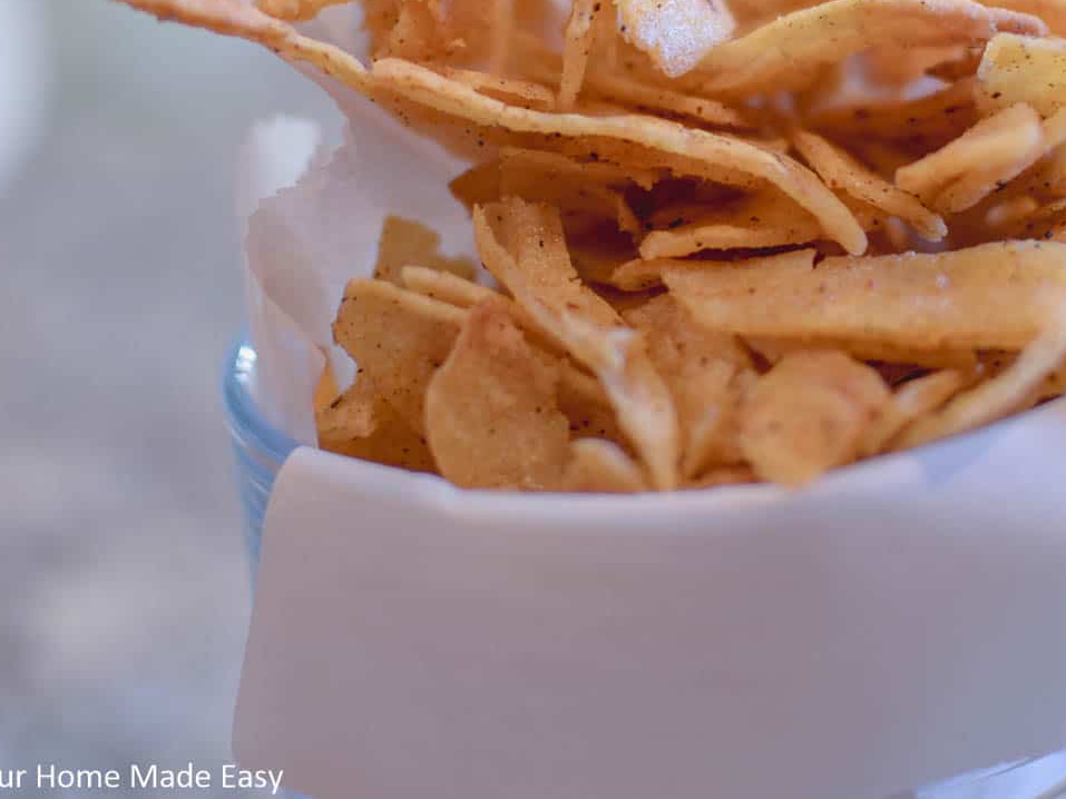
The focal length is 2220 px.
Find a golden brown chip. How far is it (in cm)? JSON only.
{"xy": [637, 145], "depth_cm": 21.7}
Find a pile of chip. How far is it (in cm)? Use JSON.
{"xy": [784, 141], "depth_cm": 23.0}
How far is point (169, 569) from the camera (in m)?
0.309
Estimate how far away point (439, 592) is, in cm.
19.4
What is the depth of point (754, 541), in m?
0.190
